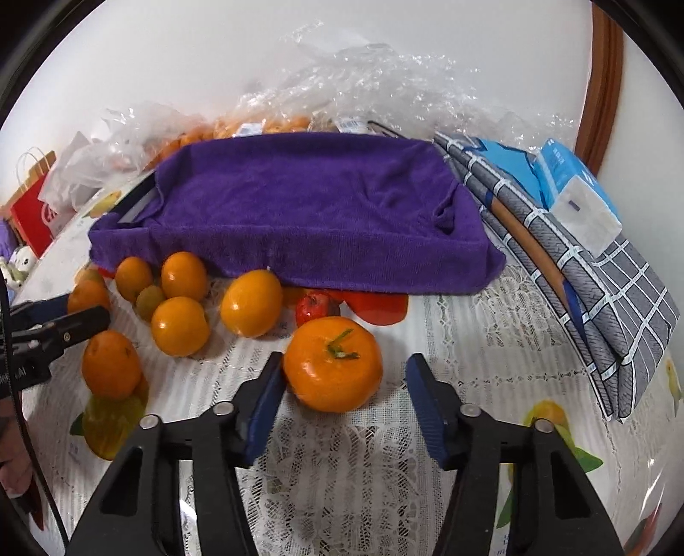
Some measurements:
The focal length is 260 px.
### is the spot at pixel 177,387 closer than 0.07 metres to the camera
Nope.

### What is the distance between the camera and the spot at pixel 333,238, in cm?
The camera is 14.0 centimetres from the spot at pixel 333,238.

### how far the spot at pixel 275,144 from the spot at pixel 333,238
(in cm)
~22.0 centimetres

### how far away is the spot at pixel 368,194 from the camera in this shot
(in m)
Roughly 0.227 metres from the viewpoint.

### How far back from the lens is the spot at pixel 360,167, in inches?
That's 10.4 inches.

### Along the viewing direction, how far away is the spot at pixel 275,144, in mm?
Close to 278 millimetres.

